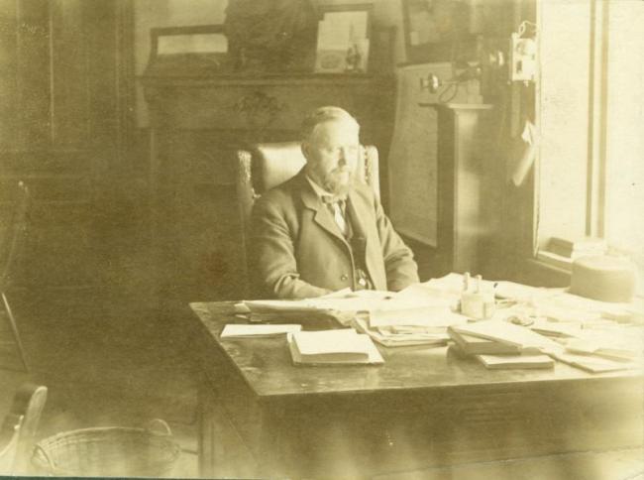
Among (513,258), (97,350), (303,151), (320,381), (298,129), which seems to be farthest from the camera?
(298,129)

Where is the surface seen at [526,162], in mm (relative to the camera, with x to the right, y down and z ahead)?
(730, -278, 3207)

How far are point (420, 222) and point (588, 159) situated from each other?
1563 mm

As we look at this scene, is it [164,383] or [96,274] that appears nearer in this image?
[164,383]

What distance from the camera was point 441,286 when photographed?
2.36 m

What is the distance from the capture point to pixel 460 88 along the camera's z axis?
4.04 metres

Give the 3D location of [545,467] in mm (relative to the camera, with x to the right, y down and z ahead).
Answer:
(424, 432, 1707)

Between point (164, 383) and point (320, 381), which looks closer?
point (320, 381)

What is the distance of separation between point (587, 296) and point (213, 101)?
308 cm

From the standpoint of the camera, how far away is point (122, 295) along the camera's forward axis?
201 inches

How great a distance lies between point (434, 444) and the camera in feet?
5.42

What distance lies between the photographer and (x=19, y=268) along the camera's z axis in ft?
16.3

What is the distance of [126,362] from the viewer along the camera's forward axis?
4.04 meters

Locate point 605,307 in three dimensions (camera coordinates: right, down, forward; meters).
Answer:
(0.70, 0.17, 2.22)

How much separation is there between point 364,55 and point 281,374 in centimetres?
349

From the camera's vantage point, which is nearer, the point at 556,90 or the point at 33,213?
the point at 556,90

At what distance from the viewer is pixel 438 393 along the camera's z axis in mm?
1627

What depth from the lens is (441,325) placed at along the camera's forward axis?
2.00m

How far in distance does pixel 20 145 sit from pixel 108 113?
0.52 m

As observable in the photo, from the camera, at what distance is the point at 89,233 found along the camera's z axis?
506 centimetres

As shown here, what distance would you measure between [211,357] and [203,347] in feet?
0.20

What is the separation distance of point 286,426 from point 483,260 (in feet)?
7.21

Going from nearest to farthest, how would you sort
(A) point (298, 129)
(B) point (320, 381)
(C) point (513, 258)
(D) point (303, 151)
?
(B) point (320, 381) → (D) point (303, 151) → (C) point (513, 258) → (A) point (298, 129)
